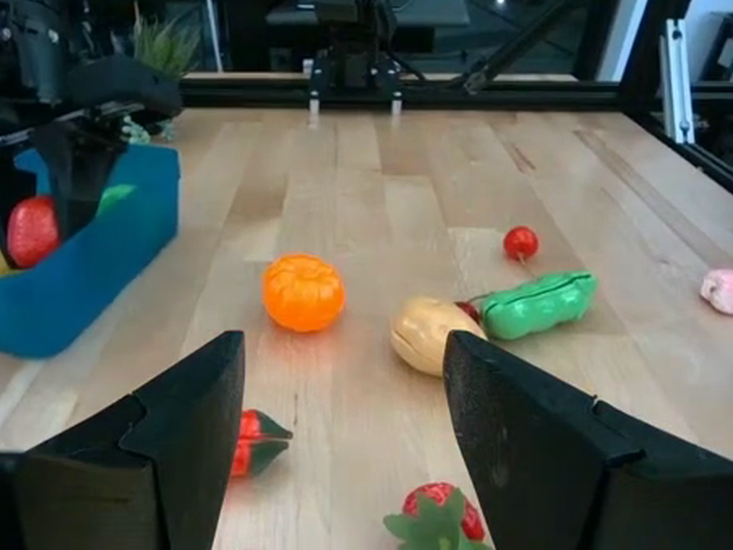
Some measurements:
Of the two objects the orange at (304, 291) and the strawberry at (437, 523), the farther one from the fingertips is the orange.
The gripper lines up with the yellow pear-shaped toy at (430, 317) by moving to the right.
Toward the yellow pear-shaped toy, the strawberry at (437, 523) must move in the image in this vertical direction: up.
